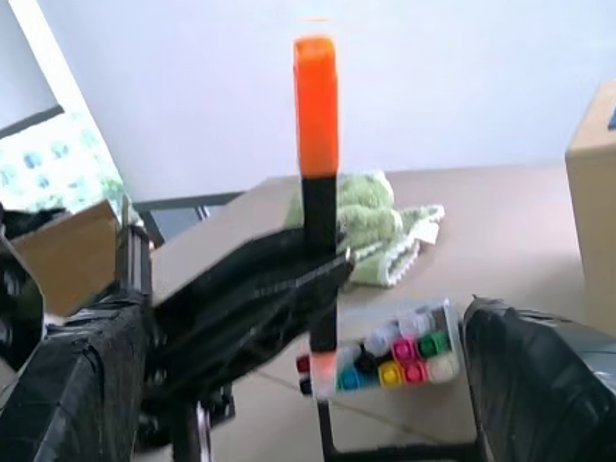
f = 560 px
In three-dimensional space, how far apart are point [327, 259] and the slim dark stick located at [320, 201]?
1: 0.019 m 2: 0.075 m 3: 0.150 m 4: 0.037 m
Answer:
1: 0.019 m
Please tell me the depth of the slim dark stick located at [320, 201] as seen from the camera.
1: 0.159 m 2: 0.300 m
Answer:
1: 0.159 m
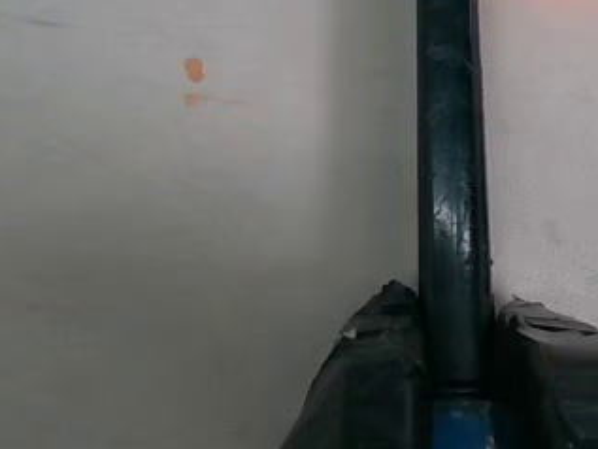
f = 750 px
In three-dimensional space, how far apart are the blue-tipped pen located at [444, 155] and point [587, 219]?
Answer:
0.024 m
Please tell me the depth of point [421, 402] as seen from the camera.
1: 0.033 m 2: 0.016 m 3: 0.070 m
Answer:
3: 0.070 m
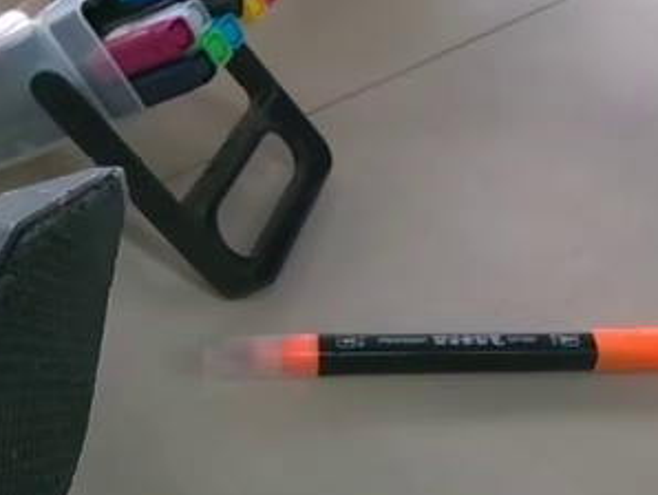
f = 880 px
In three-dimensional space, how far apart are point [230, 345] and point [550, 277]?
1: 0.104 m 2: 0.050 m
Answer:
1: 0.104 m
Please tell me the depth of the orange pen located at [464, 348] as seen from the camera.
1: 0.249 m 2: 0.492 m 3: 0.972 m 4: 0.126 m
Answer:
1: 0.249 m
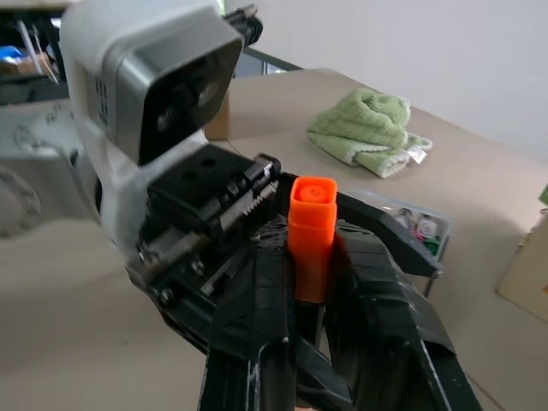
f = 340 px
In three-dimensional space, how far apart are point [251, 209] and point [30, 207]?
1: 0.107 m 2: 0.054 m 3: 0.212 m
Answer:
1: 0.107 m
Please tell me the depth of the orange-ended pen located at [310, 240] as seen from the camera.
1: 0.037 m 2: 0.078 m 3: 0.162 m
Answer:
2: 0.078 m
